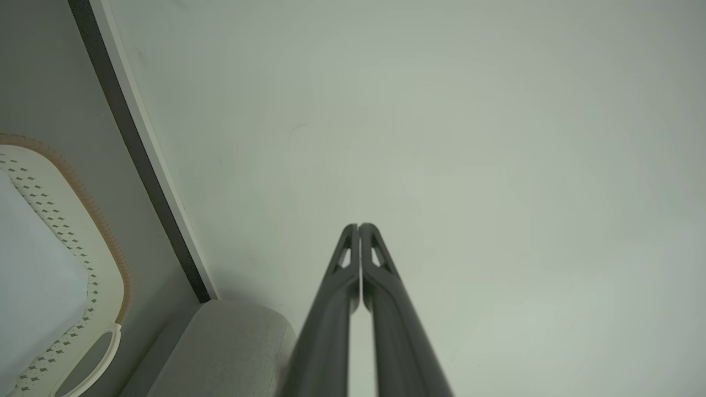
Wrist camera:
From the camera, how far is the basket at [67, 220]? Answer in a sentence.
It's roughly 35 cm from the lens.

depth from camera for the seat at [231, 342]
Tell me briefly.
Somewhere near 59 cm.

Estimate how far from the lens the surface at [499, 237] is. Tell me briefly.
67 cm.

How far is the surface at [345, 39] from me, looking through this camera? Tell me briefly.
About 45 cm from the camera.

